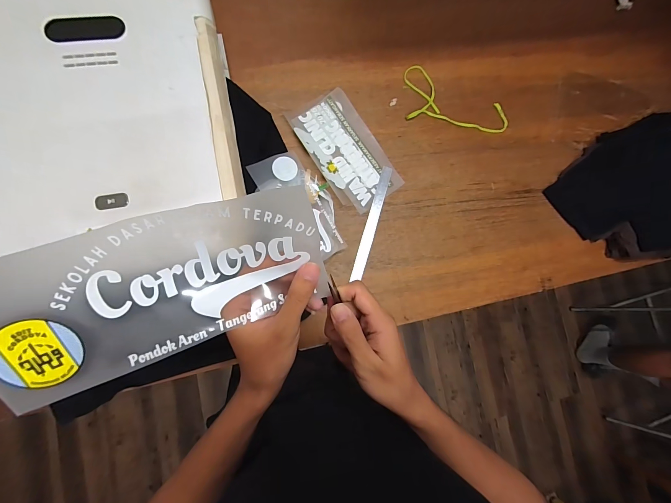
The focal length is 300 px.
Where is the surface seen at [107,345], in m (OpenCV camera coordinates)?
(-0.171, 0.070, 0.224)

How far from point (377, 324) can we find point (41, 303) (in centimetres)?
24.6

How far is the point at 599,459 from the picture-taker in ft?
5.169

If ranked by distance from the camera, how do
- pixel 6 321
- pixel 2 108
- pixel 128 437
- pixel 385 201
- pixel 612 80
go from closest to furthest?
pixel 6 321 < pixel 2 108 < pixel 385 201 < pixel 612 80 < pixel 128 437

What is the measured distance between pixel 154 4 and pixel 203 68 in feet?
0.435

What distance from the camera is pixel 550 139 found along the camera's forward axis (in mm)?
829

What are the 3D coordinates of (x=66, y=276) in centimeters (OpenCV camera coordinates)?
(-18.2, 1.7, 20.3)

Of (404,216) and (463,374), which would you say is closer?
(404,216)

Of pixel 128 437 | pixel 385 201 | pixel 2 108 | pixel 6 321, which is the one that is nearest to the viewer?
pixel 6 321

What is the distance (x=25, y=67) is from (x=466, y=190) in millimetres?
897

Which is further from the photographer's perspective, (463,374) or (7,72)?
(463,374)

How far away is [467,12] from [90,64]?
2.993 feet

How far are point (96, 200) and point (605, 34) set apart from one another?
1379 millimetres

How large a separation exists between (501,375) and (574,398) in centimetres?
44.6

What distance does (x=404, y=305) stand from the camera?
72.4 cm

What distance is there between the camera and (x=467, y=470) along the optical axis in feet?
0.986

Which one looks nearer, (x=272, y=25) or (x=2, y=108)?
(x=2, y=108)

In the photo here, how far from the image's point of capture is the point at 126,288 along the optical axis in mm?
218

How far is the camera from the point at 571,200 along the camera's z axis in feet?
2.687

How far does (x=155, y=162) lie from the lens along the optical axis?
509 millimetres

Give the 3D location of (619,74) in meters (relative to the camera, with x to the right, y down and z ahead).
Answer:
(0.831, -0.518, 0.877)

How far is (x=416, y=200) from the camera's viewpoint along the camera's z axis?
750mm

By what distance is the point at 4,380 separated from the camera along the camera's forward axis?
20.6 cm
